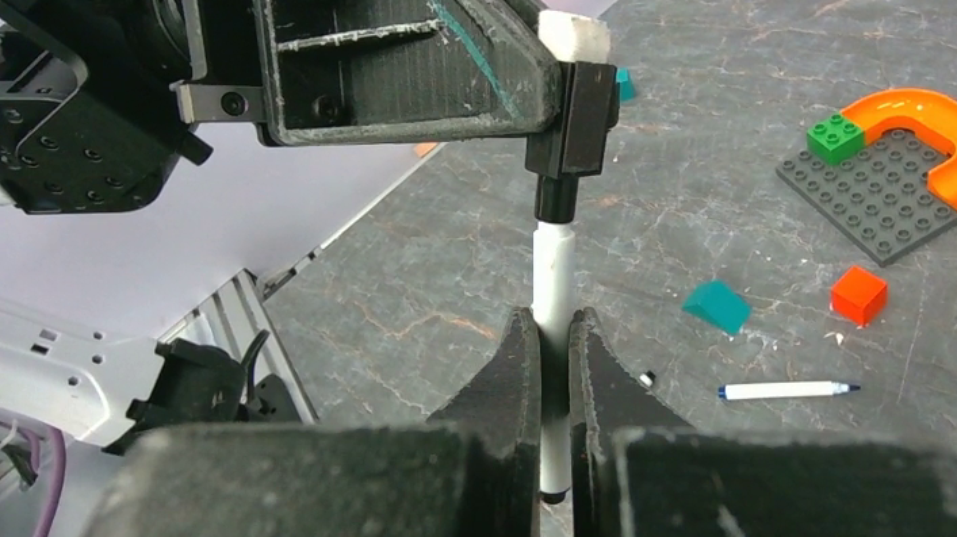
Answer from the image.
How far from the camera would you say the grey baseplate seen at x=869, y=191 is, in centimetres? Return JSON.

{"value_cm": 44.4}

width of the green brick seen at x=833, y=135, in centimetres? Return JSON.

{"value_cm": 3.5}

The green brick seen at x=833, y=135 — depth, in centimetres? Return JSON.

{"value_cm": 46.6}

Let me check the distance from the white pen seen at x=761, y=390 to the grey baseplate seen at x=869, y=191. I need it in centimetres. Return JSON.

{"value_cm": 18.2}

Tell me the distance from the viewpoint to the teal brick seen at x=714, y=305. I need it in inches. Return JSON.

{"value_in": 16.9}

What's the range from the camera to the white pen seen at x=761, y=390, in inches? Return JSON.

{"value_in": 15.2}

